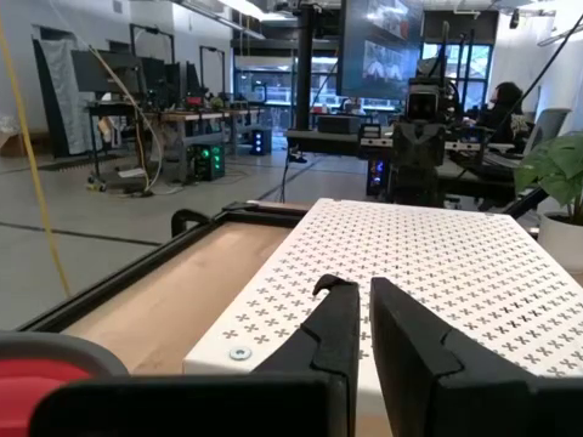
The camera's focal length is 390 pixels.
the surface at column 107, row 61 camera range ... 4.46 m
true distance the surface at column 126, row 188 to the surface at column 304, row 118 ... 3.83 m
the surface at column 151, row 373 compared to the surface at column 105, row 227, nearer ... The surface at column 151, row 373
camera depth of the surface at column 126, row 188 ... 4.68 m
